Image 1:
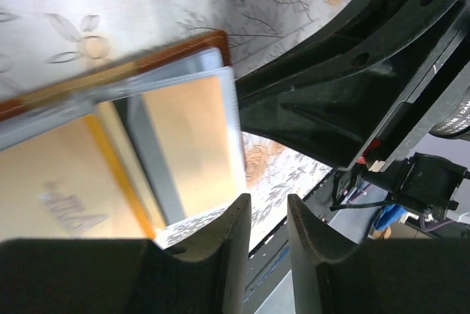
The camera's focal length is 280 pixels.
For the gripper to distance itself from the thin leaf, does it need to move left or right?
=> right
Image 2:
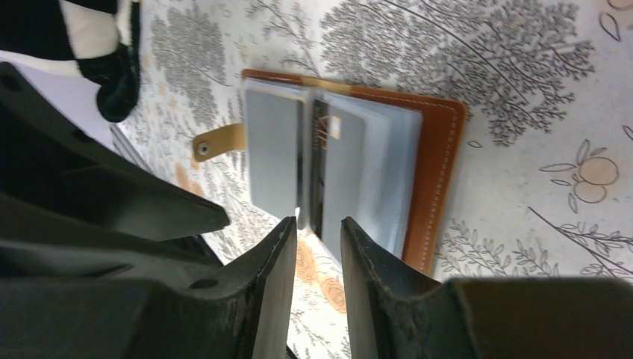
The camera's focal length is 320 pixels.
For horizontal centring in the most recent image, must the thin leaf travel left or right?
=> left
